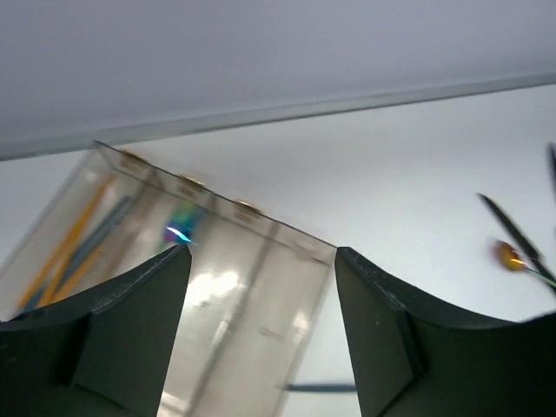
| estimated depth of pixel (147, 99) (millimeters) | 450 |
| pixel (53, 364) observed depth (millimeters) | 61 |
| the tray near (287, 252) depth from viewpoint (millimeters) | 441 |
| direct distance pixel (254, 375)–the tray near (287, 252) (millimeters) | 151 |
